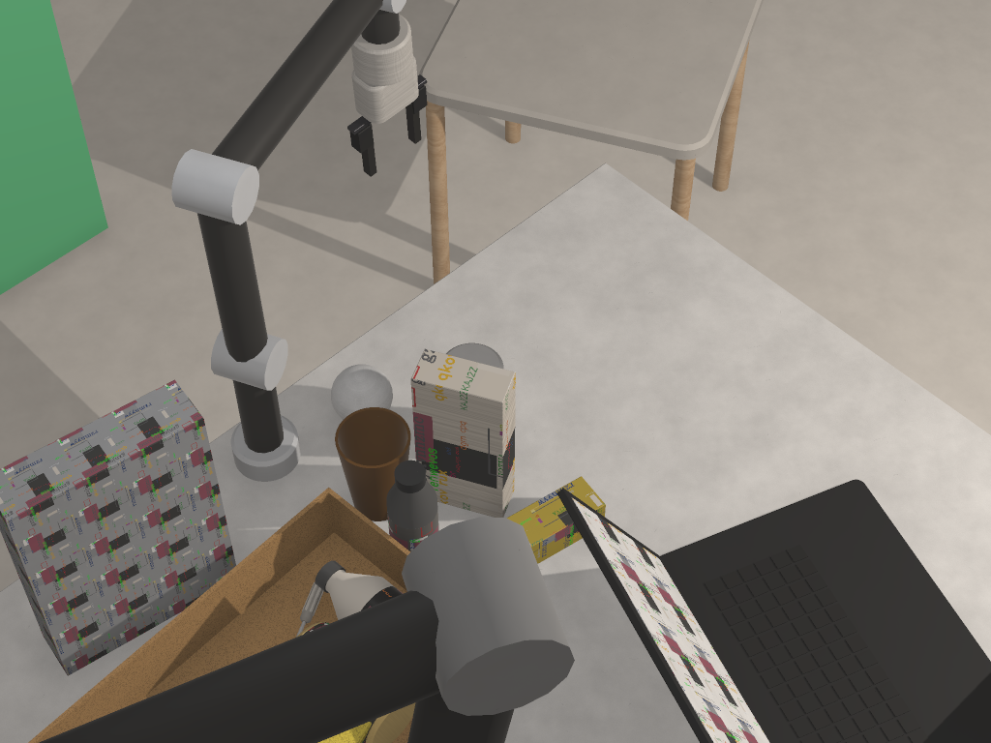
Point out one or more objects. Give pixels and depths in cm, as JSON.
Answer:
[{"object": "bottle", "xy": [411, 506], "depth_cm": 168.7}, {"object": "cup", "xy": [372, 447], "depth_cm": 181.0}]

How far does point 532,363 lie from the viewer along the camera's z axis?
1.950 meters

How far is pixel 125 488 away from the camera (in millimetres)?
1561

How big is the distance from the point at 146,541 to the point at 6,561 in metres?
1.023

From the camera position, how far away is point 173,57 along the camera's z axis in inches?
128.28

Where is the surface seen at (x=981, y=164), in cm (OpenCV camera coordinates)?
(85.7, -36.4, 307.8)

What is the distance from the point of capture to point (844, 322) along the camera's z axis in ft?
9.361

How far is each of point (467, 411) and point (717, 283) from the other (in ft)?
1.502

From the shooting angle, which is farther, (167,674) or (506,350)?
(506,350)

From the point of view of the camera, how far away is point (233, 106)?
3.175 m

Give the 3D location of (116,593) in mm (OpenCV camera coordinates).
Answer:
(-360, 211, 1662)

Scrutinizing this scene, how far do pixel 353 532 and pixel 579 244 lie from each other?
493mm

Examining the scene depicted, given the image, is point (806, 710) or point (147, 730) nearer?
point (147, 730)

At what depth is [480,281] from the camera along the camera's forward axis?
79.77 inches

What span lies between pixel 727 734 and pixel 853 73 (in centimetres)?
197.7

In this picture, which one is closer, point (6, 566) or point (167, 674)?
point (167, 674)

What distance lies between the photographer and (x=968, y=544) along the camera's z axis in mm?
1800

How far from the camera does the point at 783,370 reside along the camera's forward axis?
76.50 inches
